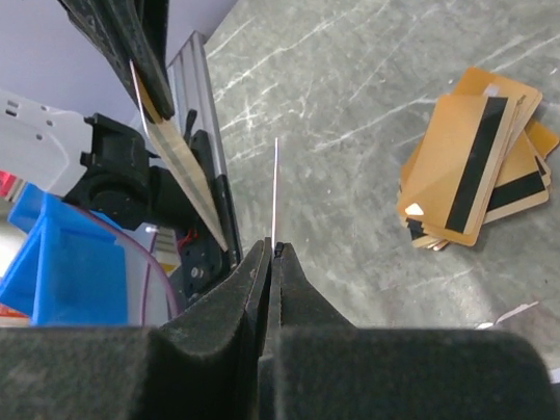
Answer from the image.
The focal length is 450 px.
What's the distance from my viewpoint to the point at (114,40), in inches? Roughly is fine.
7 in.
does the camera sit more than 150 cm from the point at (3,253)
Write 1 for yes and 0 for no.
1
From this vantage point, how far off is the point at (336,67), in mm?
406 mm.
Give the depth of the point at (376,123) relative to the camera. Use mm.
353 mm.
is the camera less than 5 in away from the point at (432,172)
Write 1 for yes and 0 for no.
0
